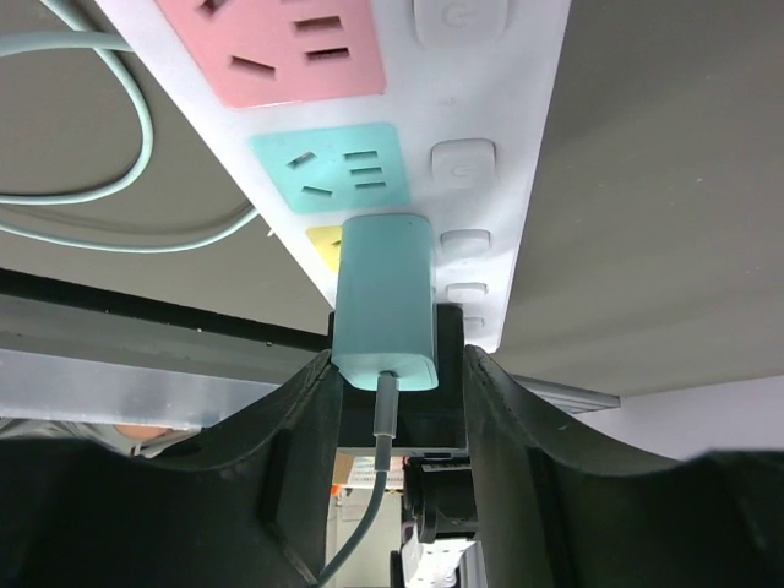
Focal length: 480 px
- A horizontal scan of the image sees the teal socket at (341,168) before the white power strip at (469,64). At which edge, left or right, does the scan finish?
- right
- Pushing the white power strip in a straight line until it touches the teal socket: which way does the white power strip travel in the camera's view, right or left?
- left
